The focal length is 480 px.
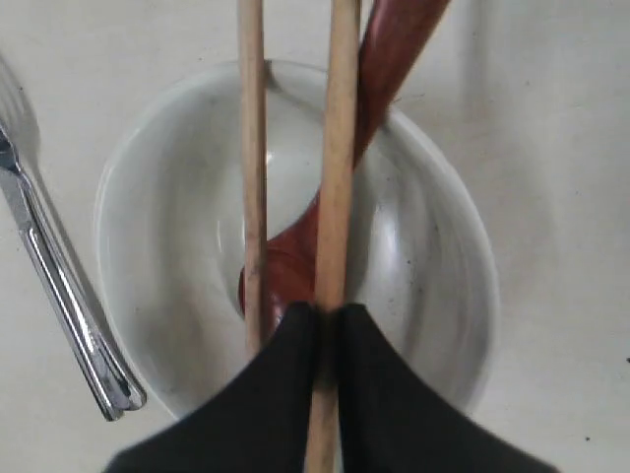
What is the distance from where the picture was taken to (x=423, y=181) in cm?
16.8

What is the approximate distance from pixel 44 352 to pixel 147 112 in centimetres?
19.6

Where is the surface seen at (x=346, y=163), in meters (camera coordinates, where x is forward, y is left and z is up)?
(0.105, -0.007, 0.012)

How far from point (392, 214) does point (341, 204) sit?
0.225 ft

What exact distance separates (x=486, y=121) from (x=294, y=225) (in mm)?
71

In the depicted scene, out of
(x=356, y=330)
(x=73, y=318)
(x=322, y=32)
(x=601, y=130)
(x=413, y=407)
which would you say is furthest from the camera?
(x=73, y=318)

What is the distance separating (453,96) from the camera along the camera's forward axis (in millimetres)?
160

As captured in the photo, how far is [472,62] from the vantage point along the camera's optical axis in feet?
0.512

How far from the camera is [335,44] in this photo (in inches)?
3.97

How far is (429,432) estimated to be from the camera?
6.5 cm

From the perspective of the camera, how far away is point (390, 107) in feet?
0.365

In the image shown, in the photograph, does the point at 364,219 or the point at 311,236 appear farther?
the point at 364,219

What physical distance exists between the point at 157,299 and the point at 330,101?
11.1cm

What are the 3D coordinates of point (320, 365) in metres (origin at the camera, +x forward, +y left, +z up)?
(0.115, -0.002, -0.035)

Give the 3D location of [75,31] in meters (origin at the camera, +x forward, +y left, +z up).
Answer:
(0.215, 0.105, 0.081)

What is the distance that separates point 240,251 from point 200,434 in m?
0.137

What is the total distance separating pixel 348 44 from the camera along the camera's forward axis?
100 mm

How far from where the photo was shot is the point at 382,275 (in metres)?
0.178

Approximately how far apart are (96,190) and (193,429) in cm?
19.4

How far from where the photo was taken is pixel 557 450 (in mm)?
174

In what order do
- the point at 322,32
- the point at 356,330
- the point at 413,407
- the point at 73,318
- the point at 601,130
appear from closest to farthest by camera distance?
the point at 413,407 → the point at 356,330 → the point at 601,130 → the point at 322,32 → the point at 73,318

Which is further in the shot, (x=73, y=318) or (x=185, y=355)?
(x=73, y=318)

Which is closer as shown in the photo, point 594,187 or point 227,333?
point 594,187
